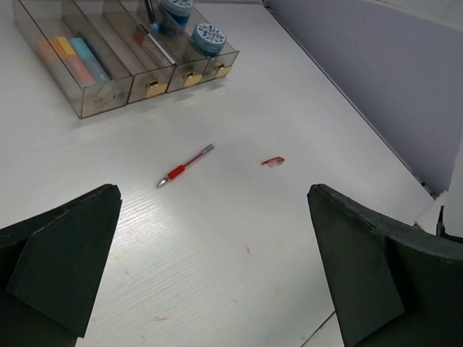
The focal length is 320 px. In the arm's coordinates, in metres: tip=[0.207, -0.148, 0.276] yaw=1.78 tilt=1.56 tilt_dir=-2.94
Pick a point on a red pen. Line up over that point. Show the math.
Red pen: at (180, 169)
Spot straight below the gripper: (122, 312)
Error right in the image: about 0.047 m
Error up in the image: about 0.203 m
Image right, in the arm's axes = (cos(yaw), sin(yaw)) = (cos(1.78), sin(1.78)) = (-0.208, 0.978)
Image up, in the arm's axes = (-sin(yaw), cos(yaw)) = (-0.978, -0.208)
Move = error right * image right + error up * image up = 0.047 * (-0.208, 0.978) + 0.203 * (-0.978, -0.208) = (-0.208, 0.004) m
Target = tip + move = (0.207, -0.148) + (-0.208, 0.004) = (-0.001, -0.144) m
Length of the move = sqrt((-0.208)^2 + 0.004^2) = 0.208 m
Lined up before the move (within 0.02 m)? 0.208 >= 0.02, so no
